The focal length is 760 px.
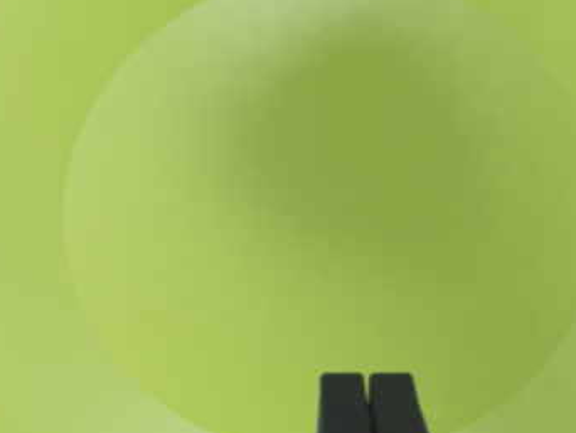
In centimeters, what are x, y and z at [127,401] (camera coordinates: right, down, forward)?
(-4.9, 5.6, 23.7)

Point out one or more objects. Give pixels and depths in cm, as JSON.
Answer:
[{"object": "plate", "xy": [337, 150], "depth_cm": 20.3}]

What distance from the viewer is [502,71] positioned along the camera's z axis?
192mm

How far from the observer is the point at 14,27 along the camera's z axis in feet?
0.606

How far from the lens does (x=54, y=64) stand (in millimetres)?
192

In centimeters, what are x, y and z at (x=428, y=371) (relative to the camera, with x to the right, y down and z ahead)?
(4.2, 4.6, 23.1)

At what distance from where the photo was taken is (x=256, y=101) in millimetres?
198

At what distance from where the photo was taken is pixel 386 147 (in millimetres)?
202

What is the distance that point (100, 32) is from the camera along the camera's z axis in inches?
7.46

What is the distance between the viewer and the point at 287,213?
21.1cm

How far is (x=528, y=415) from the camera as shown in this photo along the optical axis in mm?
233

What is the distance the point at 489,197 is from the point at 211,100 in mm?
79
